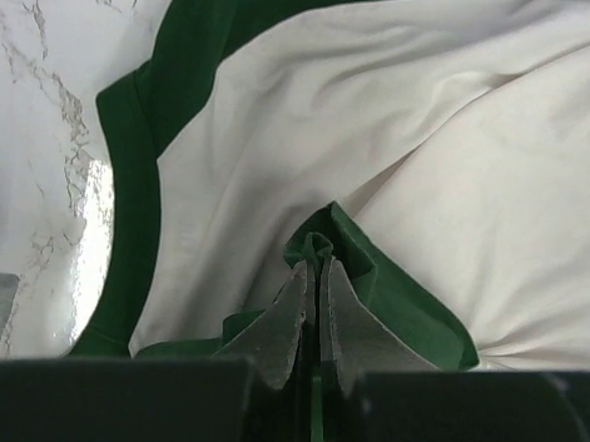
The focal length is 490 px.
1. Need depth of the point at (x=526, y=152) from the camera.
Approximately 32.9 centimetres
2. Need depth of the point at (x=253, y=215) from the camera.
Approximately 30.0 centimetres
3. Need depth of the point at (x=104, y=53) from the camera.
Approximately 26.8 centimetres
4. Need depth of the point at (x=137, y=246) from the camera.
Approximately 28.5 centimetres
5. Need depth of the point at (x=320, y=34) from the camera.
Approximately 28.9 centimetres
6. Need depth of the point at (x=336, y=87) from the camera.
Approximately 29.5 centimetres
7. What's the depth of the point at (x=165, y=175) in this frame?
Approximately 28.4 centimetres
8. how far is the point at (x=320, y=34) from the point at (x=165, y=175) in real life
Approximately 12.3 centimetres
